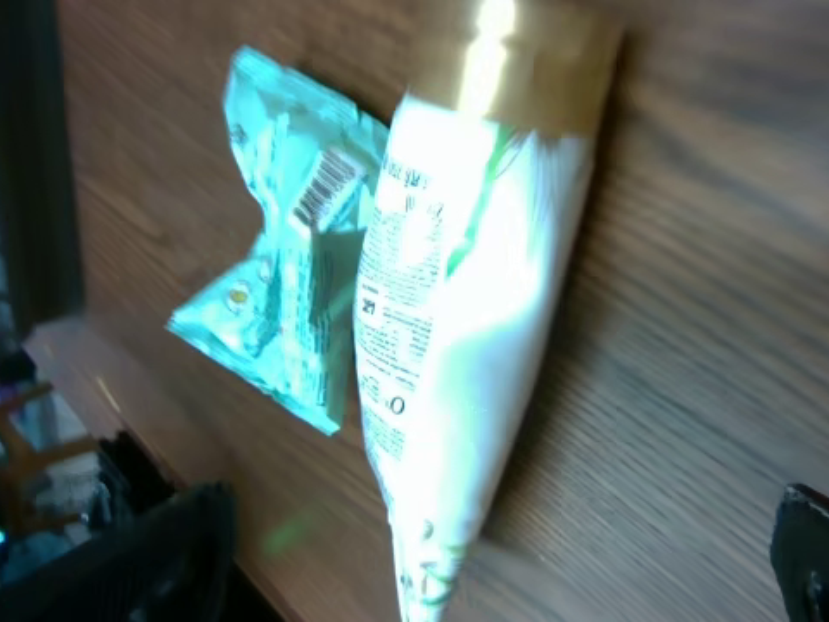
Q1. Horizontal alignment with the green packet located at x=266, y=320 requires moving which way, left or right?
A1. Left.

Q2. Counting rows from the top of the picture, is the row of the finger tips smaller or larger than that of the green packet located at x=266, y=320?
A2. Larger.

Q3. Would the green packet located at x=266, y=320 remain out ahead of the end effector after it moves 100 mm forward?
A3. Yes.

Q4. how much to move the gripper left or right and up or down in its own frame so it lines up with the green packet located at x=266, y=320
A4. Left 91 mm, then down 23 mm.

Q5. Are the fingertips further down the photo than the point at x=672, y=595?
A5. No.

